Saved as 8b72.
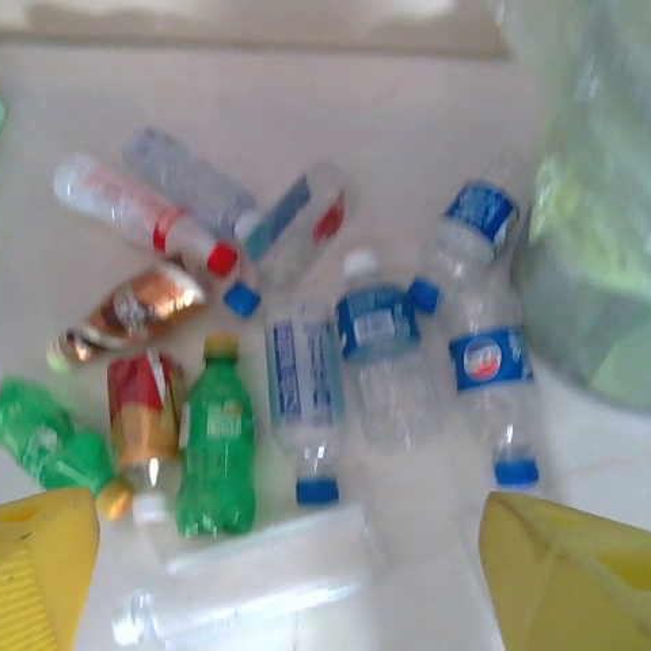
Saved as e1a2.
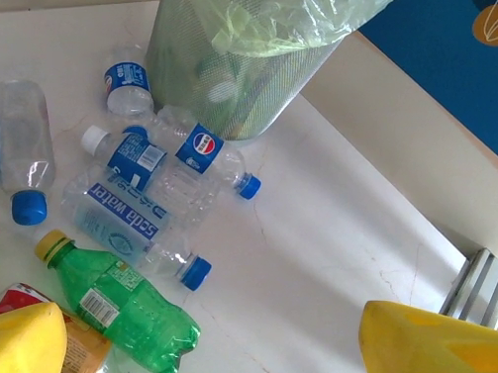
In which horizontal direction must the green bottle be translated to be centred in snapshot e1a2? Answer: Right
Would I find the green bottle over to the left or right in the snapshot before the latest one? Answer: Left
